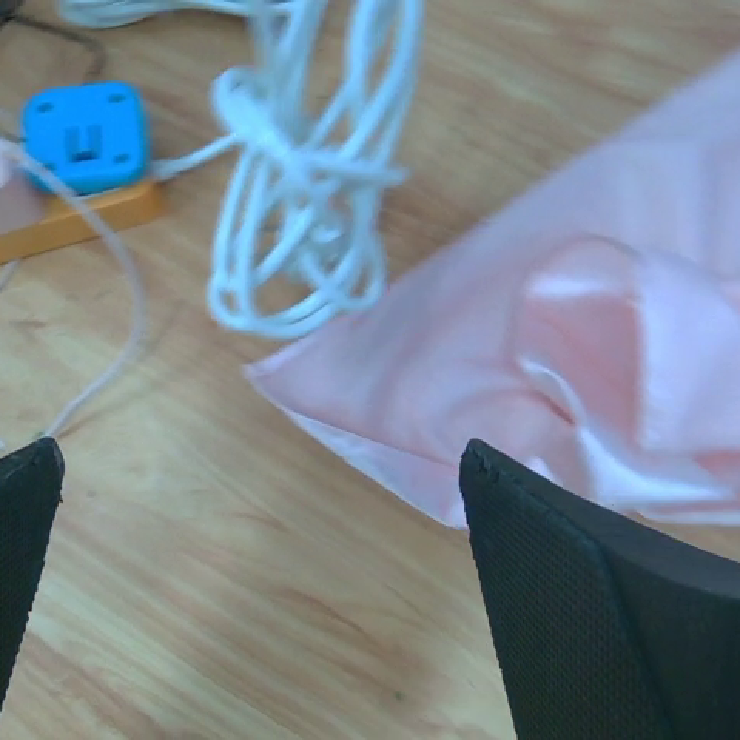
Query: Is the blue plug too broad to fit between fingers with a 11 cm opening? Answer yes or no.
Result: No
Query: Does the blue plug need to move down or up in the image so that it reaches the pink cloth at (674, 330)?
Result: down
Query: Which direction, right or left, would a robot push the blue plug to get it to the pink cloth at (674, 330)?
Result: right
